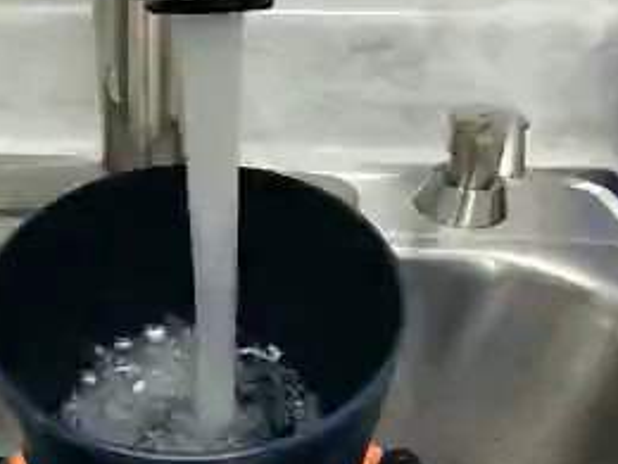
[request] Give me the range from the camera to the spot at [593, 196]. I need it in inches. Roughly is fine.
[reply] 16 in
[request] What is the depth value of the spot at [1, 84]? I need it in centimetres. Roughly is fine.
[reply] 39 cm
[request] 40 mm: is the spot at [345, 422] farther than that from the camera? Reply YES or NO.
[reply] YES
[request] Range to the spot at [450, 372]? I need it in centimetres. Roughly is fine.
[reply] 37 cm
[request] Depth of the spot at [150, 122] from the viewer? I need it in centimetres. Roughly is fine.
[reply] 31 cm
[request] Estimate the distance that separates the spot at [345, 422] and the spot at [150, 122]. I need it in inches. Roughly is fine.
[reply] 10 in
